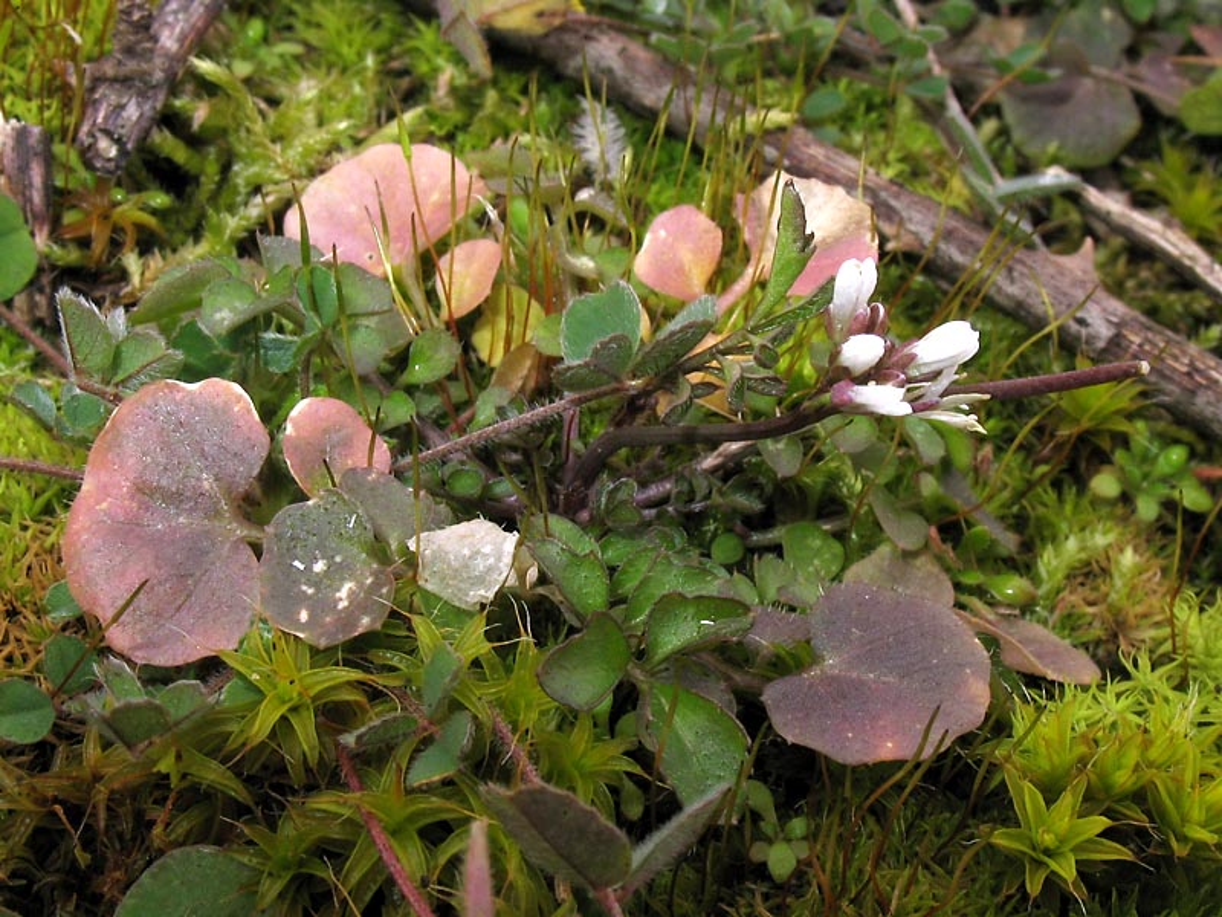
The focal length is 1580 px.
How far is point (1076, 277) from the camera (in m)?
0.11
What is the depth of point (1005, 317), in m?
0.11
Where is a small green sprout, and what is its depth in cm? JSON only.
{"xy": [1056, 836], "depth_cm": 7.9}
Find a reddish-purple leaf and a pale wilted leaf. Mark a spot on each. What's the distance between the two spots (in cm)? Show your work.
Reddish-purple leaf: at (170, 523), depth ≈ 7.8 cm
Pale wilted leaf: at (390, 194), depth ≈ 9.6 cm
Difference across the image ≈ 2.1 cm
Depth difference = 9.6 − 7.8 = 1.8 cm
Total distance = √(difference across the image² + depth difference²) = √(2.1² + 1.8²) = 2.8 cm
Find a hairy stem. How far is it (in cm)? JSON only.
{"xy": [517, 422], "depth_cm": 8.3}
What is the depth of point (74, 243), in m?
0.10
